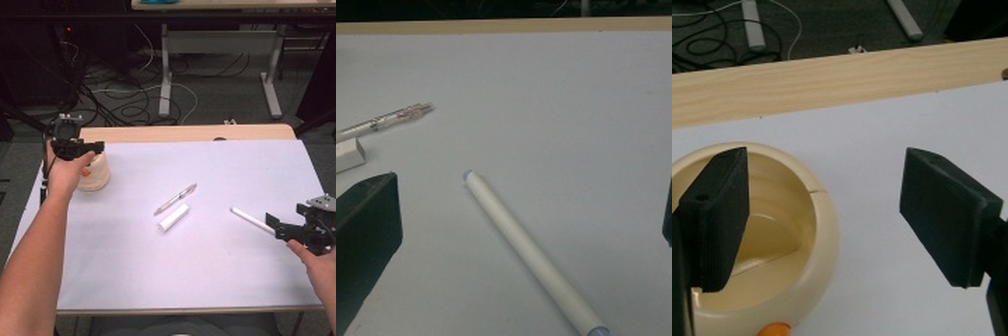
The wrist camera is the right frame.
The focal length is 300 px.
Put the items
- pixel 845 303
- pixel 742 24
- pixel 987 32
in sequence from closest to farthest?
pixel 845 303 → pixel 987 32 → pixel 742 24

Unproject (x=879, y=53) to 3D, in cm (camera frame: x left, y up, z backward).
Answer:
(-5.1, 14.9, -40.3)

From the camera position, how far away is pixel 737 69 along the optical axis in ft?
1.135

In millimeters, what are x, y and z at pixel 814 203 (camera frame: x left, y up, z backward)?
(13, -17, -148)

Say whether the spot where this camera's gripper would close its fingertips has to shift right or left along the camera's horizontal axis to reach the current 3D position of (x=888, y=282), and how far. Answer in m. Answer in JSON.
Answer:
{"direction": "right", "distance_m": 0.039}

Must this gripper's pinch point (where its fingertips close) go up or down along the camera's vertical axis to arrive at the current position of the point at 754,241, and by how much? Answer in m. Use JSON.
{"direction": "down", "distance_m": 0.046}

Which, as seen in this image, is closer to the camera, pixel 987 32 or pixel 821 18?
pixel 987 32

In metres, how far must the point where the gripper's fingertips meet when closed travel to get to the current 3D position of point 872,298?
0.145

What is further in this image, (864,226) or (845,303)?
(864,226)

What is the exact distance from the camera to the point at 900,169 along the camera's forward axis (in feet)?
0.952

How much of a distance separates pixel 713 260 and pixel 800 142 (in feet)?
0.723

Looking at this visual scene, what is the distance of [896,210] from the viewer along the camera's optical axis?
268mm

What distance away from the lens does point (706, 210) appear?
0.225ft

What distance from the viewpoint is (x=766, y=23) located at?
139.5 centimetres

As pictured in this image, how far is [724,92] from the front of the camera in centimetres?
32.2

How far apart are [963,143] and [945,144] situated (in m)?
0.020

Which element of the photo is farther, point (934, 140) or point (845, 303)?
point (934, 140)

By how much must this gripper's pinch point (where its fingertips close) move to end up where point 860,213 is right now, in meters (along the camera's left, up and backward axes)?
(-0.019, -0.031, -0.146)

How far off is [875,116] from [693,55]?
46.63 inches

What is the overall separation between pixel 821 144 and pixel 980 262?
0.734 feet

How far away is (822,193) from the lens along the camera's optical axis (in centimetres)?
15.3

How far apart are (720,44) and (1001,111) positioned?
125.2cm

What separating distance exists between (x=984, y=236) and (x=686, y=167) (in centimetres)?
13.5

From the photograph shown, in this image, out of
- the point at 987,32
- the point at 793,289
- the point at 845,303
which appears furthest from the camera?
the point at 987,32

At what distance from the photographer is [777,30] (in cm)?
138.5

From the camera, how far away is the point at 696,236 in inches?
2.72

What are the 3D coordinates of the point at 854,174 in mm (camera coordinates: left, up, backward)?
(-12, -6, -279)
